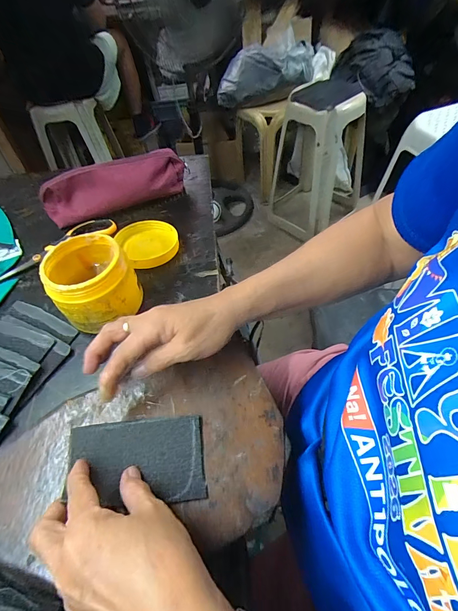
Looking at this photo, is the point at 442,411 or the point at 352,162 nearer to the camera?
the point at 442,411

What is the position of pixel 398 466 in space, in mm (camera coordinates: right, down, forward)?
(101, 96, 196)

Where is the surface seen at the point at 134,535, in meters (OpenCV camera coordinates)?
(-0.056, 0.138, 0.196)

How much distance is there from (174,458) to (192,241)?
31.0cm

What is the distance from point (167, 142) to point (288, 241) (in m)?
1.098

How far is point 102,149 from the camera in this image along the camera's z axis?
1797mm

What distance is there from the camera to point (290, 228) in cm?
154.5

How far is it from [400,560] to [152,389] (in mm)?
234

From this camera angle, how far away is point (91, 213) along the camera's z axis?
21.62 inches

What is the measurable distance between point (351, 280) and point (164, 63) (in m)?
1.246

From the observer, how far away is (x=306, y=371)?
475 millimetres

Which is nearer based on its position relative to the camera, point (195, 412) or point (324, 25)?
point (195, 412)

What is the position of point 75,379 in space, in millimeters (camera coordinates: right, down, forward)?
(-173, 83, 369)

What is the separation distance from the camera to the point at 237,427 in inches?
11.77

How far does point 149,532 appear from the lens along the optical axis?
0.658 ft

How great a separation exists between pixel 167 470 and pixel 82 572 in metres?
0.097

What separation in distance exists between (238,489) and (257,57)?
5.233 ft

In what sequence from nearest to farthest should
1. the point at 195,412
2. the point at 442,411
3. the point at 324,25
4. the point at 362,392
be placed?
the point at 442,411, the point at 362,392, the point at 195,412, the point at 324,25

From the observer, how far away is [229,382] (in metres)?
0.327

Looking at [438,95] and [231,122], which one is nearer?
[438,95]

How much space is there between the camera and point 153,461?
0.935ft

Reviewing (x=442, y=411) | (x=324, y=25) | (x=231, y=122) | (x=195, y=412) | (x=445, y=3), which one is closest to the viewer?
(x=442, y=411)

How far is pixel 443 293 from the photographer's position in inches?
7.57
